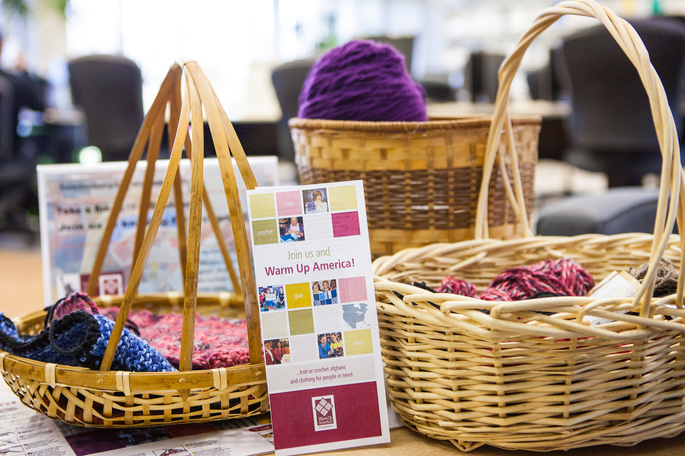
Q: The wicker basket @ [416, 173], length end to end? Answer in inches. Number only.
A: 10.2
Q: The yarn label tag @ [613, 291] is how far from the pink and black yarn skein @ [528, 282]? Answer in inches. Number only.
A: 3.8
